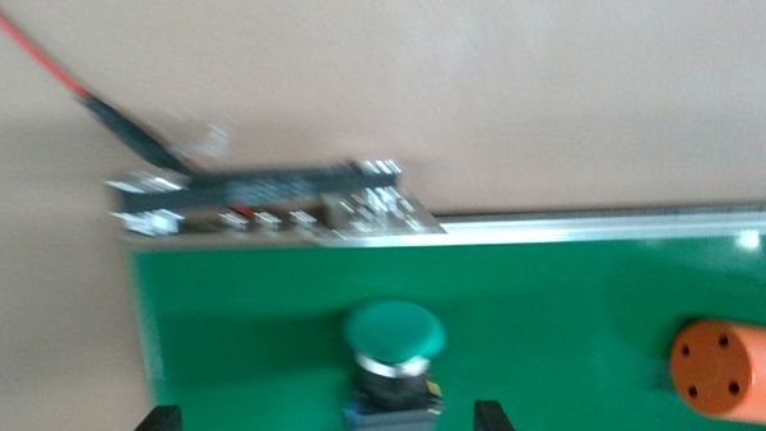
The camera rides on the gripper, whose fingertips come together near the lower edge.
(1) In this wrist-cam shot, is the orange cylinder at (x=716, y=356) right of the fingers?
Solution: yep
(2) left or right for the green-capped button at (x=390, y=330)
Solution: right
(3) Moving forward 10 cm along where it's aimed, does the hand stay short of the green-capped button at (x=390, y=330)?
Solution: nope
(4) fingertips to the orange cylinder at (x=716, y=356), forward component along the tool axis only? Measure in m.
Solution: 0.064 m
